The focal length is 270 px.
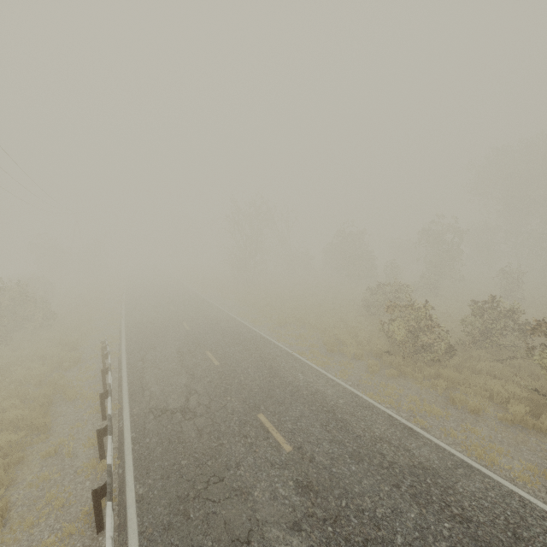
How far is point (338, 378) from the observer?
11133mm

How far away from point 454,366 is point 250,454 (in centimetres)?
991

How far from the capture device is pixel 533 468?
21.7ft

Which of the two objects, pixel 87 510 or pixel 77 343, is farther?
pixel 77 343

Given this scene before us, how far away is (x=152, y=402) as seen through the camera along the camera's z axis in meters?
9.52

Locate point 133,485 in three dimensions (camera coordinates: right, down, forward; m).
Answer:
(-3.25, 4.92, 6.36)

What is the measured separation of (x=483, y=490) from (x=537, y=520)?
842 mm

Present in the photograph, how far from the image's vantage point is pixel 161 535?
521 centimetres

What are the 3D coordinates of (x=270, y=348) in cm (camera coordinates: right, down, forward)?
(-15, 382, 1398)

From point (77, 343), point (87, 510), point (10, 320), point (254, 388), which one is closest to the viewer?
point (87, 510)

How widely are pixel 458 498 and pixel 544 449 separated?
3.59 meters

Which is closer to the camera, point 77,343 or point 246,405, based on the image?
point 246,405

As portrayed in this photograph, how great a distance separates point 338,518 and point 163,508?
3596 millimetres

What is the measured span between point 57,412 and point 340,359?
11.2m

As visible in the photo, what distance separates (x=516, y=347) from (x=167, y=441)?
1562 centimetres

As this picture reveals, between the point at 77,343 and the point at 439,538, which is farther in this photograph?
the point at 77,343

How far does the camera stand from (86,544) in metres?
5.27

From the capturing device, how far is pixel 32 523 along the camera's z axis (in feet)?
18.6

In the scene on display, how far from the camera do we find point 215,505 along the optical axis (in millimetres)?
5711

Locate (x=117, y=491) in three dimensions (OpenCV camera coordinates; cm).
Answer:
(-361, 505, 632)

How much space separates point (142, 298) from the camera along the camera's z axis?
27.6 m

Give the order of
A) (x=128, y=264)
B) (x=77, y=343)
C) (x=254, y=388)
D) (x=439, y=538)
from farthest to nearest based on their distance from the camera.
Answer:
(x=128, y=264) > (x=77, y=343) > (x=254, y=388) > (x=439, y=538)
